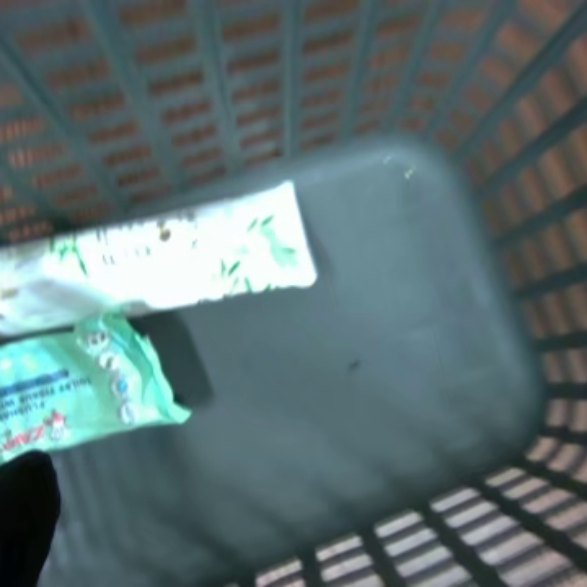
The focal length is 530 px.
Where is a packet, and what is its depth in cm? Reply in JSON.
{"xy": [57, 390], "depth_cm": 29.2}
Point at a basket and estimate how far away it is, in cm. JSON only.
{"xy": [488, 250], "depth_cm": 34.7}
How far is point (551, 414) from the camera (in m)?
0.331
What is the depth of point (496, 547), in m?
0.249
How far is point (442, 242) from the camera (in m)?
0.353
